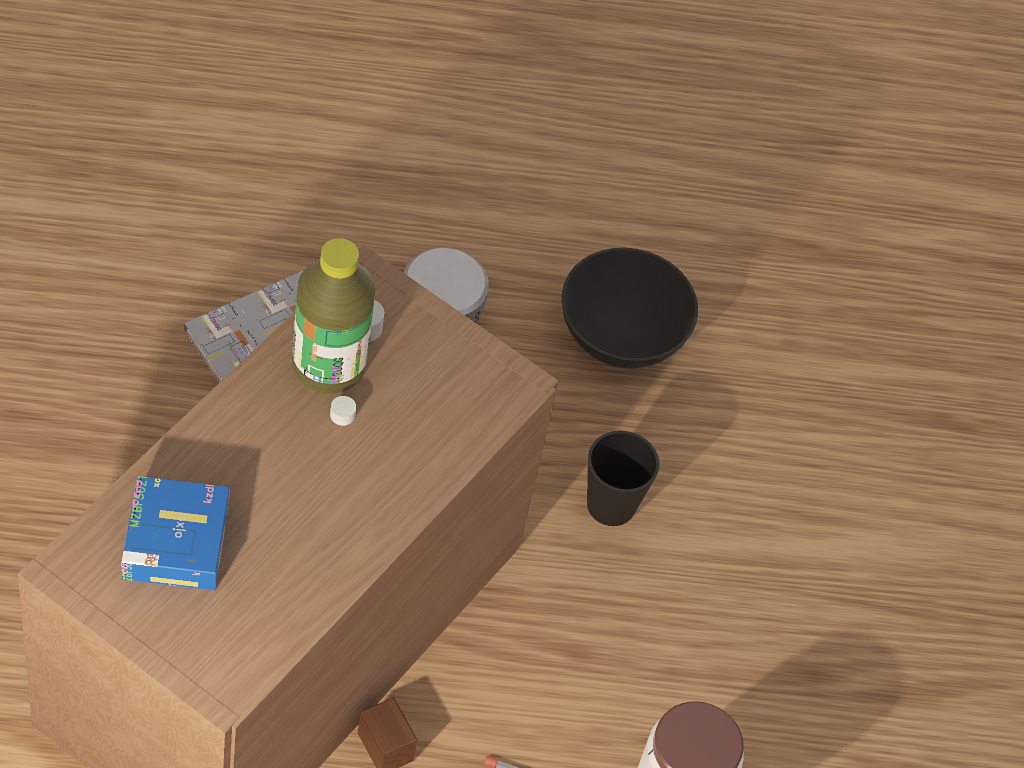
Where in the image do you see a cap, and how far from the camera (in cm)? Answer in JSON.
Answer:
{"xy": [343, 410], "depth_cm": 214.0}

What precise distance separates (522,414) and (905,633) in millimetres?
478

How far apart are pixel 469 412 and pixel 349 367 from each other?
110mm

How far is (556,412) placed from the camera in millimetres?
2504

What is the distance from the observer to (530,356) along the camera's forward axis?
2537 mm

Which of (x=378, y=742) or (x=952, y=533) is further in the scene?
(x=952, y=533)

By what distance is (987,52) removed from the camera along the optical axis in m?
2.83

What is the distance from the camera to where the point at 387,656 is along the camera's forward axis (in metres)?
2.24

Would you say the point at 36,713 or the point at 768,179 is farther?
the point at 768,179

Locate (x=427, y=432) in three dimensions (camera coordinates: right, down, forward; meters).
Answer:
(-0.070, 0.040, 2.153)

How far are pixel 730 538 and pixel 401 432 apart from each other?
43.5 cm

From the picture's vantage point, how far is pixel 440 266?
2.54 meters

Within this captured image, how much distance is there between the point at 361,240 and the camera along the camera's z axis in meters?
2.59

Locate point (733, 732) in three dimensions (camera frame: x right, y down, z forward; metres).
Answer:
(0.188, 0.295, 2.189)

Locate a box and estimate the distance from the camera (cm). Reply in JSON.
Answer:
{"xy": [175, 533], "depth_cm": 204.0}

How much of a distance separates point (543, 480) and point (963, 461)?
41.7cm

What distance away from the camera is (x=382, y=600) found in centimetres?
212.2

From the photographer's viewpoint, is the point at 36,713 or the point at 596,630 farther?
the point at 596,630

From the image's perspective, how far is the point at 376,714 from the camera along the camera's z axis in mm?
2254
